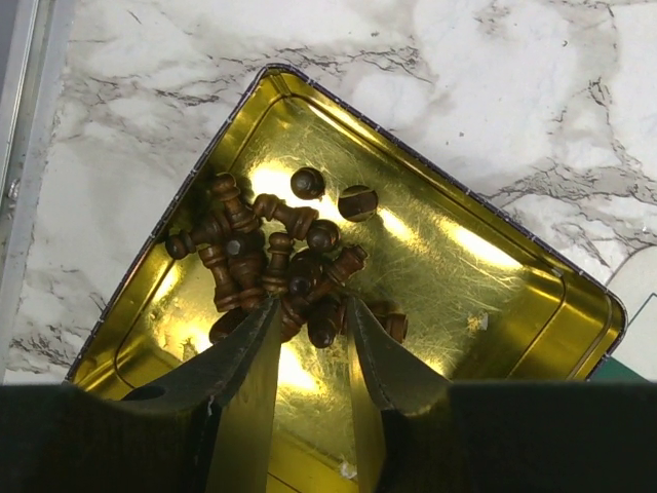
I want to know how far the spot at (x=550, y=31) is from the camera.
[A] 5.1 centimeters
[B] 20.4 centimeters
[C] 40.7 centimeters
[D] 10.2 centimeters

B

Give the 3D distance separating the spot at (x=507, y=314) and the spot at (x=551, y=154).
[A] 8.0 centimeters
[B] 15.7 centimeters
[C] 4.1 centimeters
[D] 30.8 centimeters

A

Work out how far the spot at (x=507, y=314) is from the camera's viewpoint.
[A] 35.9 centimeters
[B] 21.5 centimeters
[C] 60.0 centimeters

B

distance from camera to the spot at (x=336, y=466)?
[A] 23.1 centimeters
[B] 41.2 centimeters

A

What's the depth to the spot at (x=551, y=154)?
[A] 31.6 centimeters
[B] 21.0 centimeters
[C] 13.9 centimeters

B

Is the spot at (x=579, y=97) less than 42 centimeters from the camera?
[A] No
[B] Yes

B

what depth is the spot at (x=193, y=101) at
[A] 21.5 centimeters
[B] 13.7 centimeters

A

